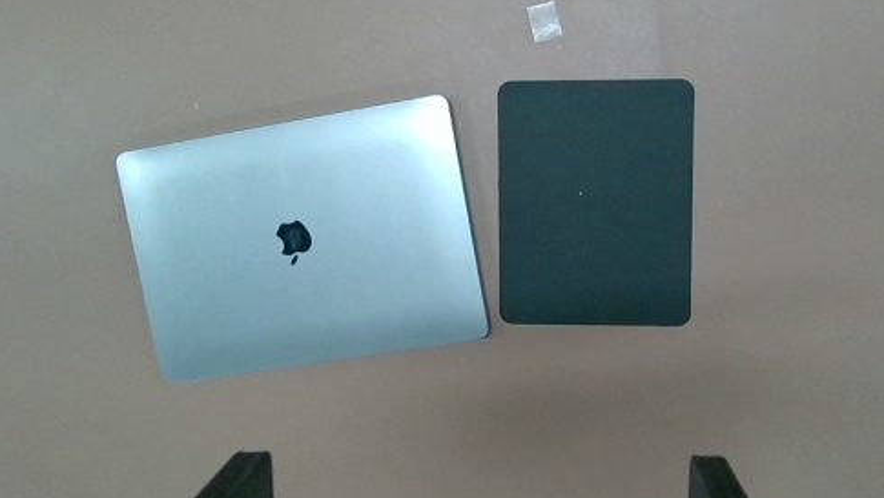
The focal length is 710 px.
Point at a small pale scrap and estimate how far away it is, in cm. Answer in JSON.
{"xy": [544, 15], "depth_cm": 58.5}
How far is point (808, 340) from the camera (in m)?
0.593
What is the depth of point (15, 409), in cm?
66.3
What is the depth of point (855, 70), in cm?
56.8
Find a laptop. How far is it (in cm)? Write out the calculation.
Position in the image: (308, 241)
Endpoints: (139, 273), (470, 214)
Span in the image = sqrt((470 - 139)^2 + (273 - 214)^2) = 336 px
Physical span ≈ 30.3 cm
Depth = focal length * physical span / span in the image = 710 * 30.3 / 336 = 64.0 cm
